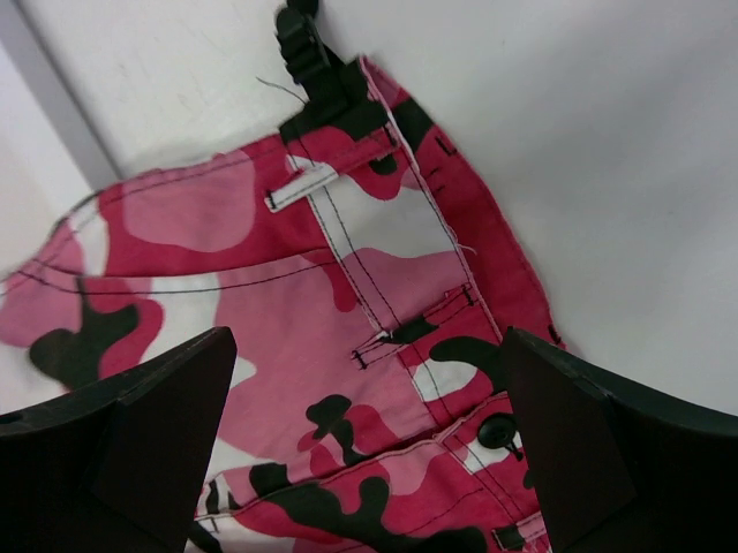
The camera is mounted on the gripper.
- point column 496, row 454 depth (mm): 221
- point column 294, row 507 depth from viewpoint (mm): 241
- point column 532, row 271 distance to camera (mm): 197
- range point column 597, row 214 to point column 496, row 454 (mm): 122
- point column 413, row 422 minus point column 687, row 86 depth (mm): 52
- sensor-to-point column 597, row 214 distance (mm): 190
